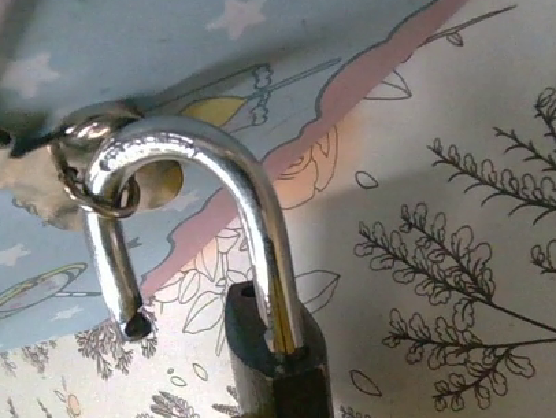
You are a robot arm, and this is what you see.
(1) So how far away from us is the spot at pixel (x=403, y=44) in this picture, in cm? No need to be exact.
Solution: It's 8 centimeters away.
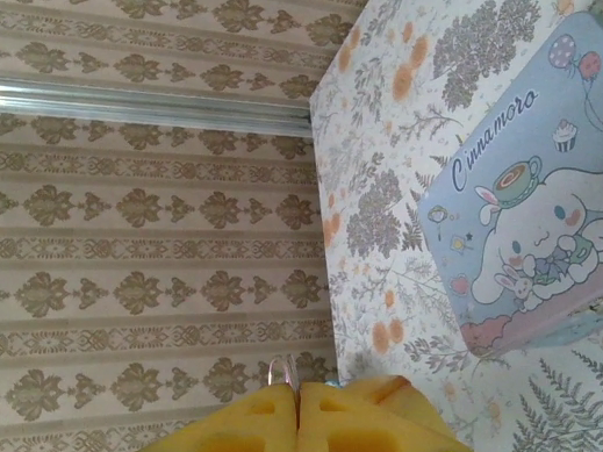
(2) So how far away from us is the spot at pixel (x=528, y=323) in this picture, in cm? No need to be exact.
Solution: It's 26 centimeters away.
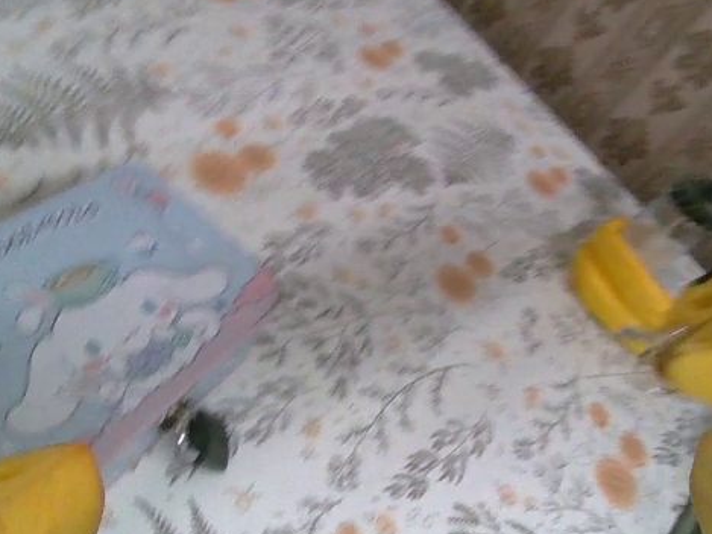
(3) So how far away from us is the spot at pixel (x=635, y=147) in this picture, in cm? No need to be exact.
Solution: It's 76 centimeters away.
